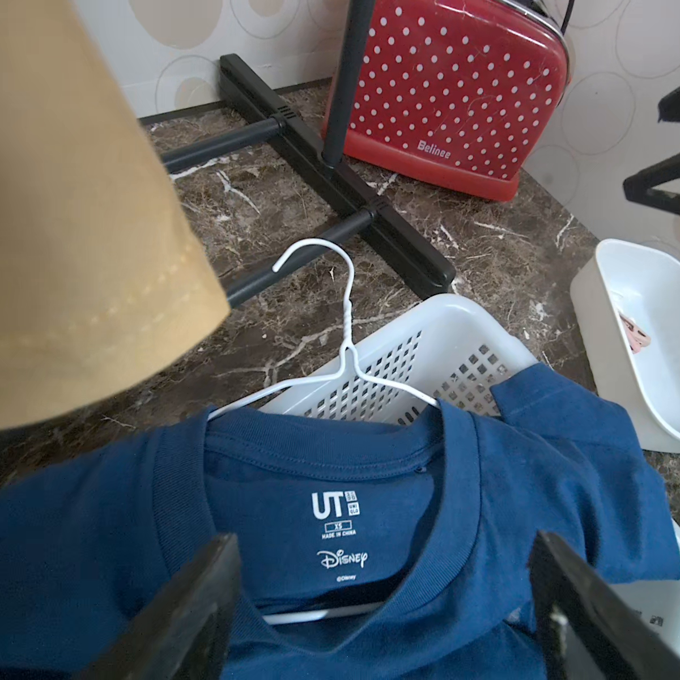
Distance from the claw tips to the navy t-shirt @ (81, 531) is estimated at 5.4 inches.
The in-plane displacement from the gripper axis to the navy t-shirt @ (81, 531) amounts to 4.8 inches left and 1.8 inches down.
